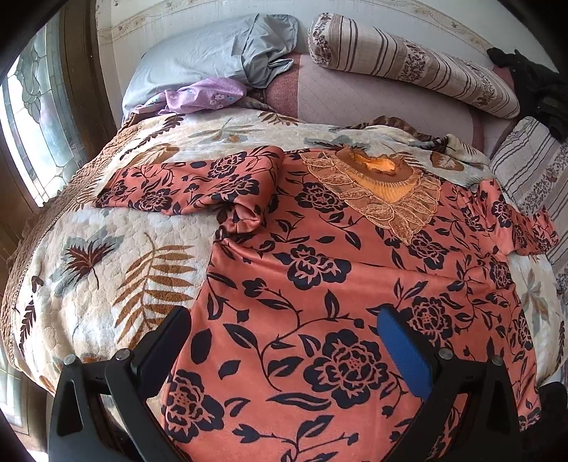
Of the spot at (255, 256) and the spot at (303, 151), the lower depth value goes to the spot at (255, 256).
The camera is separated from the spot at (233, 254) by 237 mm.
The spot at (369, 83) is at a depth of 459 mm.
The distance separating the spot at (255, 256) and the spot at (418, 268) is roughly 200 mm.
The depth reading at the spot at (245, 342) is 174 mm.
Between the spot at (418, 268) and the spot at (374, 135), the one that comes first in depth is the spot at (418, 268).
